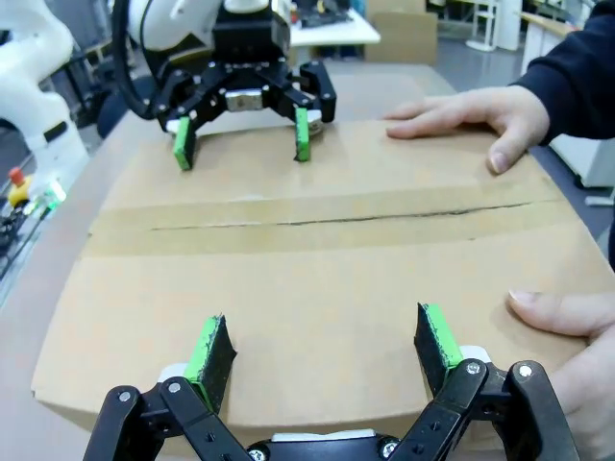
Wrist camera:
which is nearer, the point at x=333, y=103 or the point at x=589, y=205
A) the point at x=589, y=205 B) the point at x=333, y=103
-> B
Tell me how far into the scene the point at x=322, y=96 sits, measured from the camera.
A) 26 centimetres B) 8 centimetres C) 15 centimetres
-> A
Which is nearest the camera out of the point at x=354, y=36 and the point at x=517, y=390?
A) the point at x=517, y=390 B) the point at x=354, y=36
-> A
